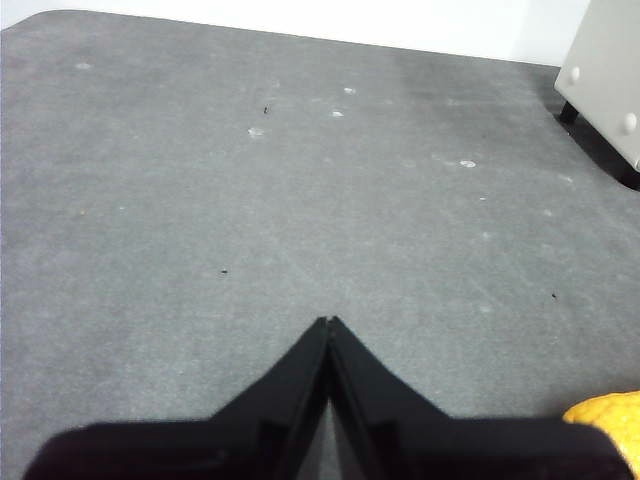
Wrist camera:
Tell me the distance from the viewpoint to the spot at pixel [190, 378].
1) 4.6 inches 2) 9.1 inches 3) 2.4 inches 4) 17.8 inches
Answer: 2)
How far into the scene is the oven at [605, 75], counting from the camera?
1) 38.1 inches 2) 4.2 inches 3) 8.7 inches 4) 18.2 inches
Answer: 4)
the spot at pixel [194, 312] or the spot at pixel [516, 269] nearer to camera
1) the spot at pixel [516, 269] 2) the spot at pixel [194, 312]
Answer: 2)
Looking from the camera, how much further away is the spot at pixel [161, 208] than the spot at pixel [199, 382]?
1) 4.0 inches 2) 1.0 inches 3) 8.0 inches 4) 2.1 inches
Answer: 1)
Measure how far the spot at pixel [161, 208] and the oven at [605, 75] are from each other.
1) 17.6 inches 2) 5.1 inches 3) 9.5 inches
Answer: 1)
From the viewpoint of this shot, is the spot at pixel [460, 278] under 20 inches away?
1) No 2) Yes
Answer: 2)
